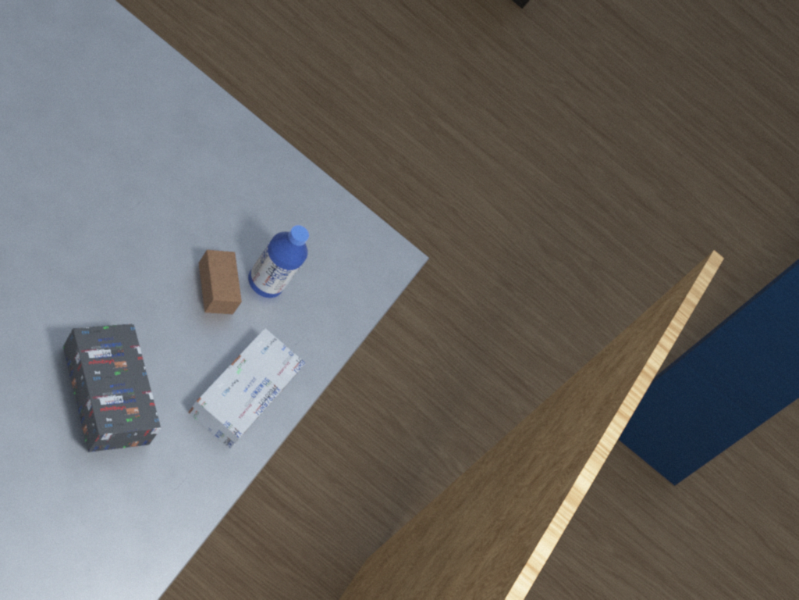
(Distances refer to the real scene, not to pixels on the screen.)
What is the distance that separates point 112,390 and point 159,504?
0.182 m

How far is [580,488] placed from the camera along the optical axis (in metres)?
2.104

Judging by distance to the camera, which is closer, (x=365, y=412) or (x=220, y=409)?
(x=220, y=409)

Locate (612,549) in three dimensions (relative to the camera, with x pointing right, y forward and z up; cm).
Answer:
(51.6, 379.1, -60.5)

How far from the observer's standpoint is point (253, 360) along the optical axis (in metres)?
2.450

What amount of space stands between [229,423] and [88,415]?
0.713ft

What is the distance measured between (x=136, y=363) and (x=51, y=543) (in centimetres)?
29.7

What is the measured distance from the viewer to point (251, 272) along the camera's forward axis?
2562 mm

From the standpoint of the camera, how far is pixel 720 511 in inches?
157.35

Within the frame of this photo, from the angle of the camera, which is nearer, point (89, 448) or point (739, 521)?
point (89, 448)

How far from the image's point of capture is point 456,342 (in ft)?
12.800

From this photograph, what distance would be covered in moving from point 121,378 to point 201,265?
29.3cm

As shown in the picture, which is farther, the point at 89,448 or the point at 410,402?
the point at 410,402

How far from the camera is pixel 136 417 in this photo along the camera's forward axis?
2.292 m

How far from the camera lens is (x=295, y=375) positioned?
2.497m

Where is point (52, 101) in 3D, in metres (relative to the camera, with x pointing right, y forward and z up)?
(-0.574, 2.583, 0.328)

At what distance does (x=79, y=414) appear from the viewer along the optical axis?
232.2 cm
